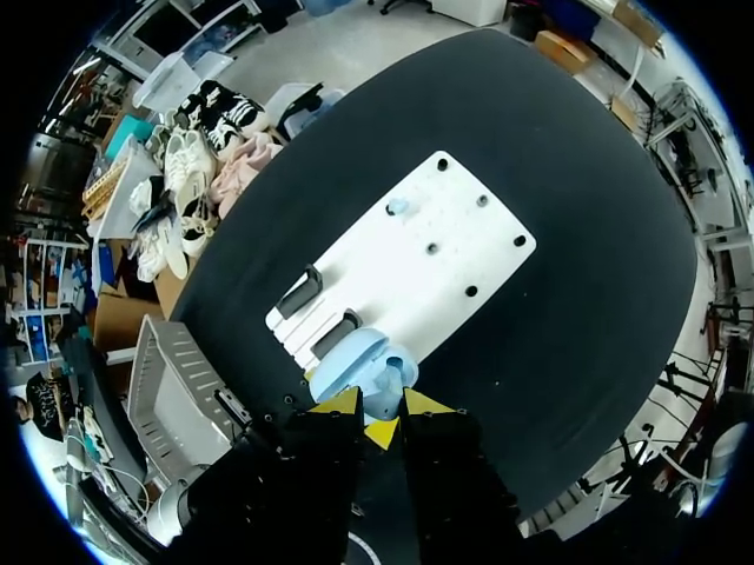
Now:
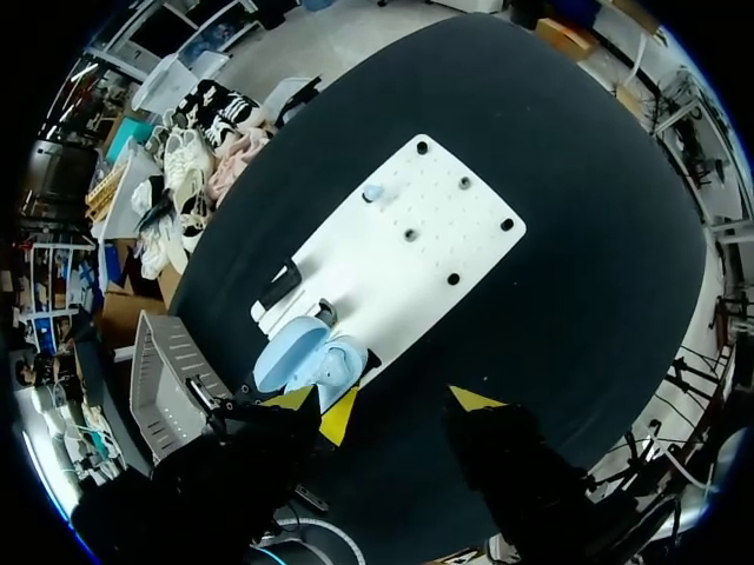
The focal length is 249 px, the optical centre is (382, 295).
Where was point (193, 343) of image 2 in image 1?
[199, 349]
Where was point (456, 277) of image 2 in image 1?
[474, 289]
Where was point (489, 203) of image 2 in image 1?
[504, 220]
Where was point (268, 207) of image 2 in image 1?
[284, 214]
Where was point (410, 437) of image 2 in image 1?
hidden
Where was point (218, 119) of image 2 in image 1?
[222, 121]
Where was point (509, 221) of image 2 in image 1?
[522, 238]
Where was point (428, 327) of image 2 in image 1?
[447, 336]
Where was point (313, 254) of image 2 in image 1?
[335, 264]
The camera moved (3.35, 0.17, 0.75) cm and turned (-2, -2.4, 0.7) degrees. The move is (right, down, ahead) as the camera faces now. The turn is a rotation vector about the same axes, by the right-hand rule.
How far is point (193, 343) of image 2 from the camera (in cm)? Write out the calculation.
Same point in image 1: (199, 349)
Lens distortion: too large to triangulate
Depth ~ 31.7 cm
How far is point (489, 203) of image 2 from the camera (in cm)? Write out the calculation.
Same point in image 1: (504, 220)
Lens distortion: too large to triangulate
Depth ~ 22.7 cm
